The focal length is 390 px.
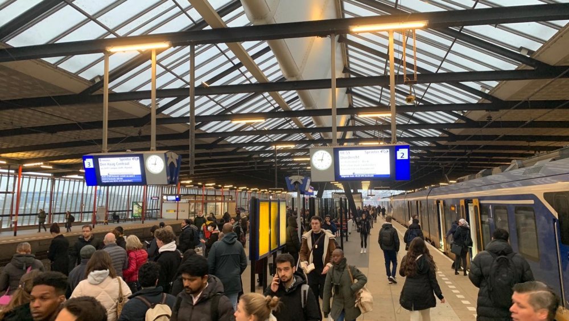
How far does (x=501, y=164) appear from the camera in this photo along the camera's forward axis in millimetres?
39125

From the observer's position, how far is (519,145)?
2678 cm

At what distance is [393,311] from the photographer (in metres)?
7.89

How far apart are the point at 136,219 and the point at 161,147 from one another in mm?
18720

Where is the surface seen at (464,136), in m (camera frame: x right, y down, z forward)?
(10.96, -1.45, 23.75)

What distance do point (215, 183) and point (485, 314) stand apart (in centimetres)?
5020

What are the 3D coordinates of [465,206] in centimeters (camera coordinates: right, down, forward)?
(571, 145, 1229)

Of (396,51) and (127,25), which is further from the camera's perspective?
(396,51)

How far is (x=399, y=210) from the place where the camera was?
38.6 m

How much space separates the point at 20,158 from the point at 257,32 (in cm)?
2614

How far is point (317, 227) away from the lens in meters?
6.84

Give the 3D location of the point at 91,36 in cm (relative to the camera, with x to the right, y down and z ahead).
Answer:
(-511, -328, 1034)

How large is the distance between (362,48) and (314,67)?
221 cm

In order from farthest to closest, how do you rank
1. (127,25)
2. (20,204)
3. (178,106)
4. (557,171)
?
(20,204)
(178,106)
(127,25)
(557,171)

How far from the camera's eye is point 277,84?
44.3ft

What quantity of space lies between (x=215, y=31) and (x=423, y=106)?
10922 mm

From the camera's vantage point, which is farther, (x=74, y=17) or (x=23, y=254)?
(x=74, y=17)

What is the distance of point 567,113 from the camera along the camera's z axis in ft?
59.9

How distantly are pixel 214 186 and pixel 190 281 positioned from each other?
57813 millimetres

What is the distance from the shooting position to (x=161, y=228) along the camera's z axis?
6848mm

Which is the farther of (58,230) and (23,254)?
(58,230)

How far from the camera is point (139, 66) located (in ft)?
41.9

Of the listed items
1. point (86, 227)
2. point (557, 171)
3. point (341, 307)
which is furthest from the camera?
point (86, 227)
